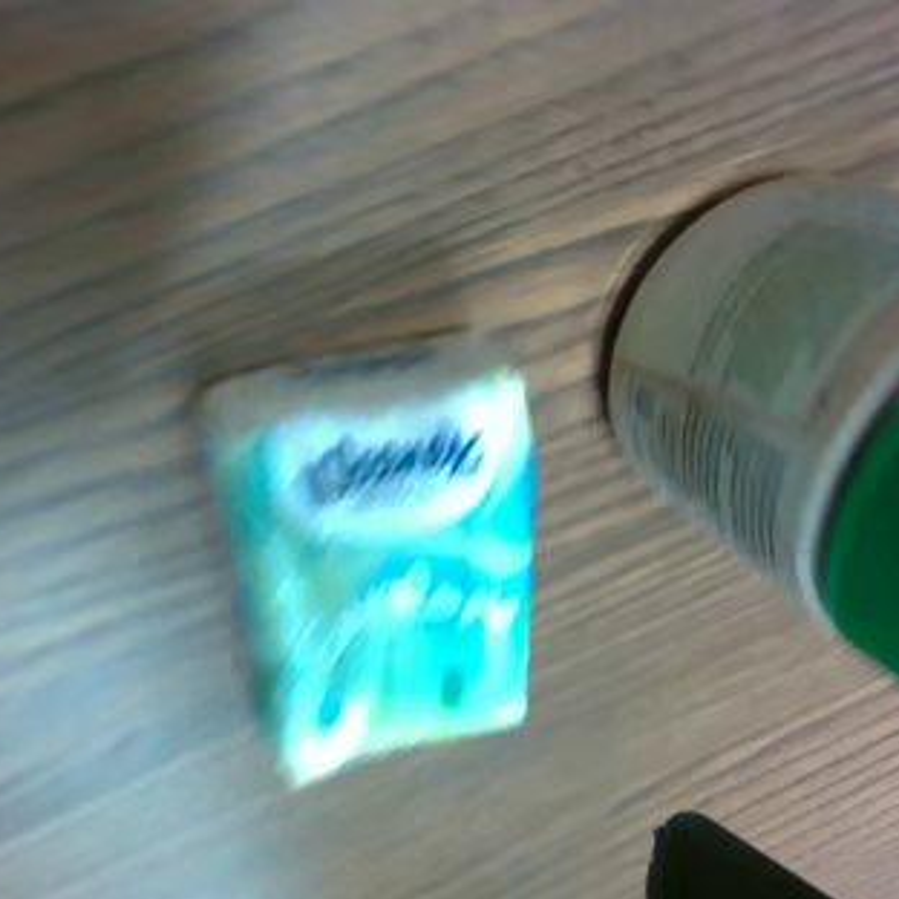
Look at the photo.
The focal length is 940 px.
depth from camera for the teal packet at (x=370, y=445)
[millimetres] Around 145mm.
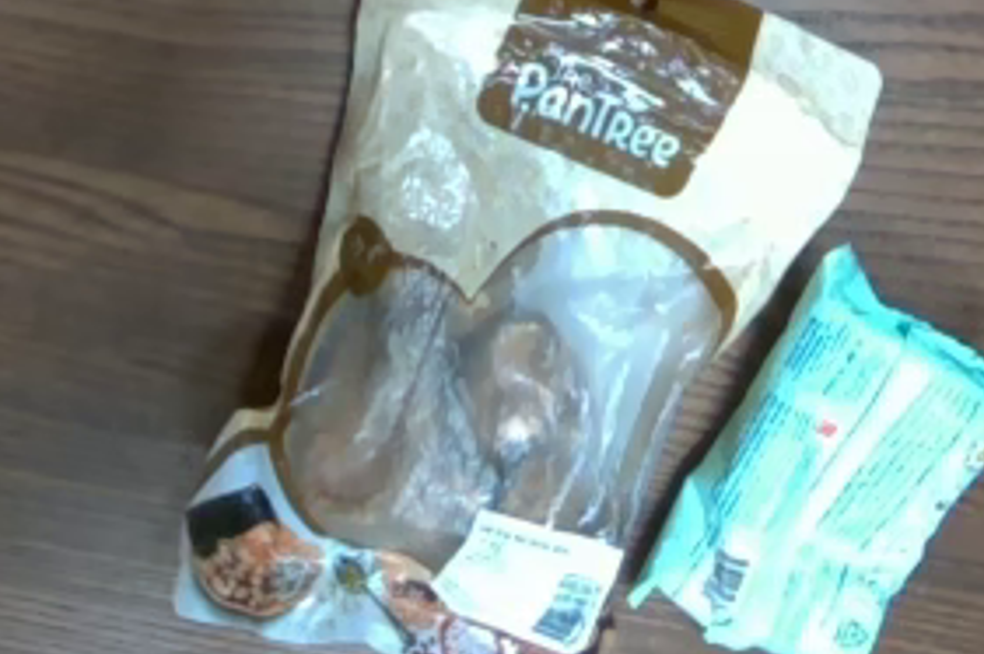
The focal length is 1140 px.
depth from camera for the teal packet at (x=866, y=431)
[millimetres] Around 338mm.
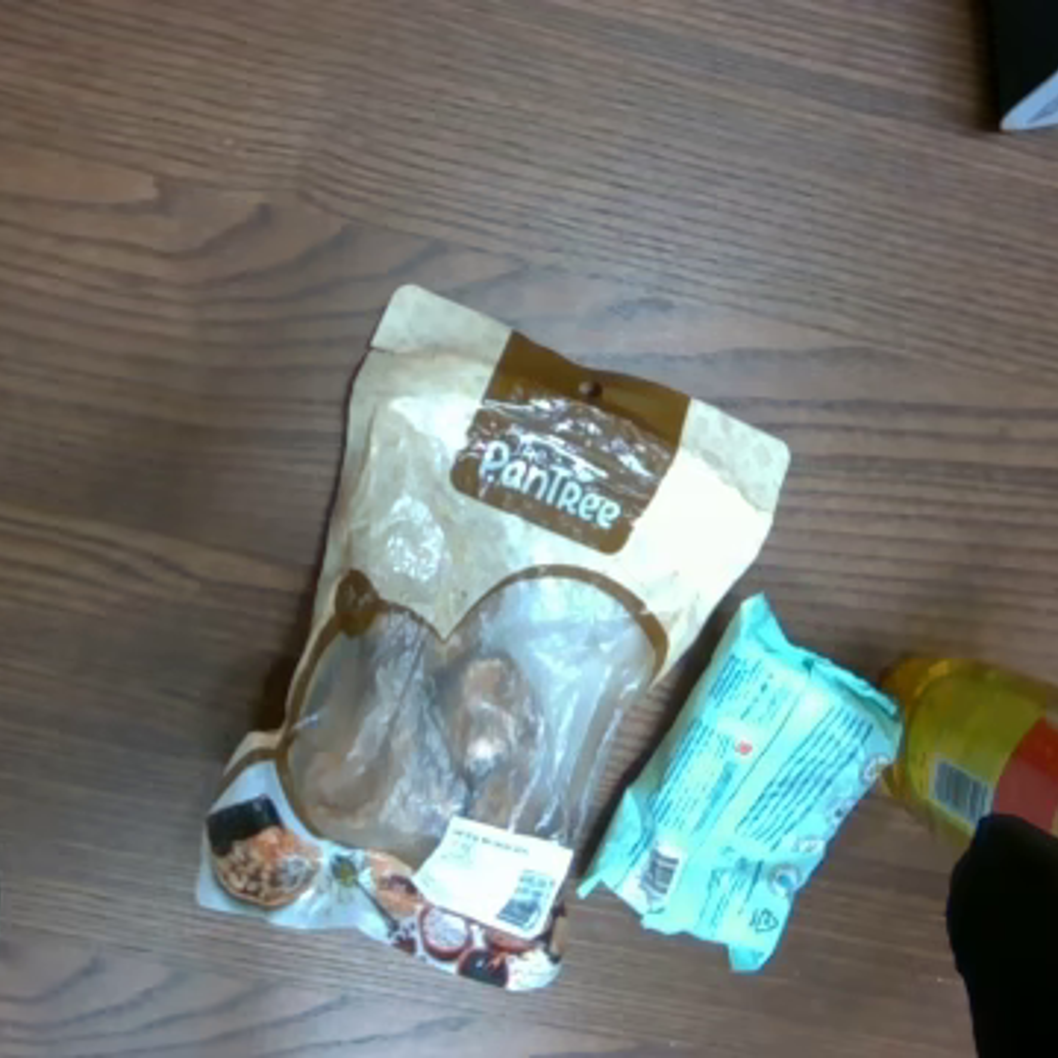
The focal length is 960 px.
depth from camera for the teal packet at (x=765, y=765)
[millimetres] Around 339mm.
